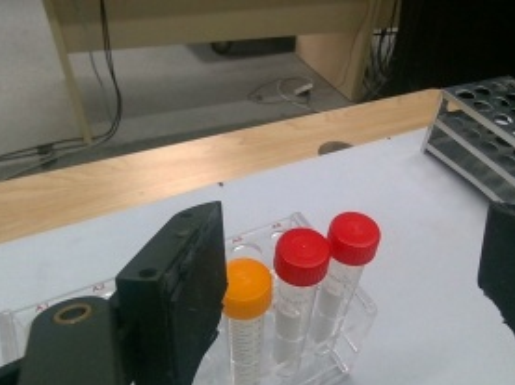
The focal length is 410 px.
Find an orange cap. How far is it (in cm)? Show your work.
Pixel: (248, 294)
Opposite edges: (247, 259), (247, 318)
Apparent size = 318 - 259 = 59 px
Real size ≈ 2.1 cm
Depth = focal length · real size / apparent size = 410 · 2.1 / 59 = 14.6 cm
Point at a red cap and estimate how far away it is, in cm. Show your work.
Pixel: (302, 246)
Opposite edges: (302, 229), (302, 285)
Apparent size = 285 - 229 = 56 px
Real size ≈ 2.1 cm
Depth = focal length · real size / apparent size = 410 · 2.1 / 56 = 15.4 cm
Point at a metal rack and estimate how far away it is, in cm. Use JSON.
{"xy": [514, 142], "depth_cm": 34.4}
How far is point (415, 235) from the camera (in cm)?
34.9
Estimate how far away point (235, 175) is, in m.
0.408
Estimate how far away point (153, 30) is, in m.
1.320
